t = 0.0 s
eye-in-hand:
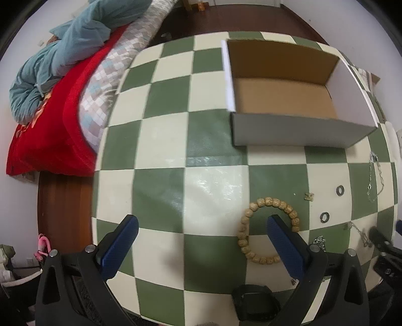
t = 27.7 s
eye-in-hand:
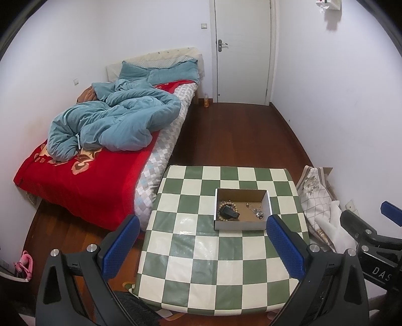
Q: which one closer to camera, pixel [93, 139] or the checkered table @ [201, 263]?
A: the checkered table @ [201, 263]
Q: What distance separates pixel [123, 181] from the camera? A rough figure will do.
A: about 57 cm
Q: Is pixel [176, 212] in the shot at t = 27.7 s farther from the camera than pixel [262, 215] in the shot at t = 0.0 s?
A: yes
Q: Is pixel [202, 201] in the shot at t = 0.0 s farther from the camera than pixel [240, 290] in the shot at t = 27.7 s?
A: no
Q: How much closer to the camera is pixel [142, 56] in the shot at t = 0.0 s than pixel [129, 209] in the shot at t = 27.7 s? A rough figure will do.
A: 29 cm
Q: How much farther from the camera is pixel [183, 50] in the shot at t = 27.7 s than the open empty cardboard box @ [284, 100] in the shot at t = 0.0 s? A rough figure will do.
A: 149 cm
